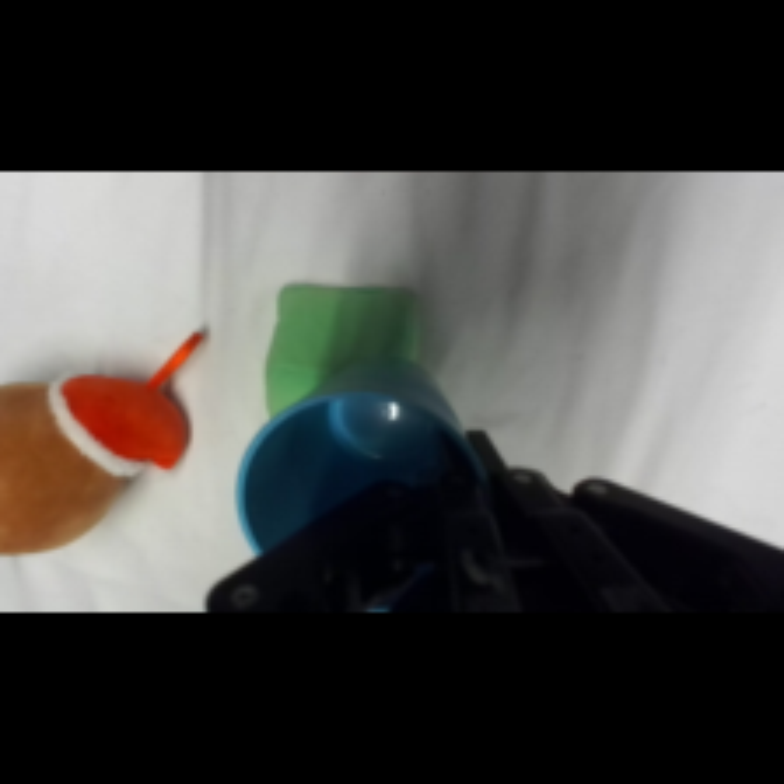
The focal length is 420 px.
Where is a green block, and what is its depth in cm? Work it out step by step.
Location: (320, 334)
Endpoints: (271, 351), (418, 351)
Size in the image = 418 - 271 = 147 px
Real size ≈ 8.1 cm
Depth = focal length × real size / size in the image = 420 × 8.1 / 147 = 23.1 cm
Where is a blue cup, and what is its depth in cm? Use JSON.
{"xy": [386, 421], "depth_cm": 20.2}
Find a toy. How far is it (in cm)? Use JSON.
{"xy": [68, 446], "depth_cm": 22.3}
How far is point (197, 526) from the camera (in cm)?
29.9
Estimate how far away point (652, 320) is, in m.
0.252
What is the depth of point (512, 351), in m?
0.260
